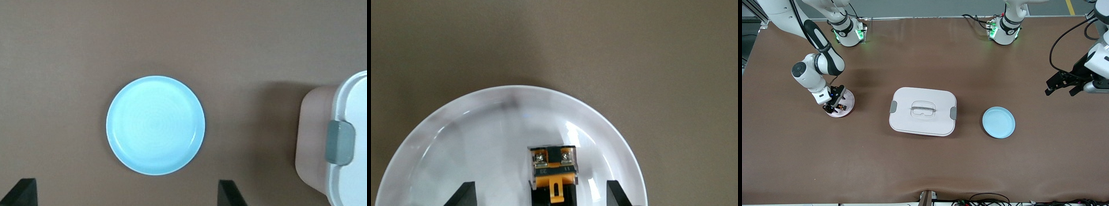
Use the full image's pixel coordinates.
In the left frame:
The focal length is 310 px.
Could you tell me the width of the blue plate at (156, 125)? Report lengths in millimeters.
=> about 187 mm
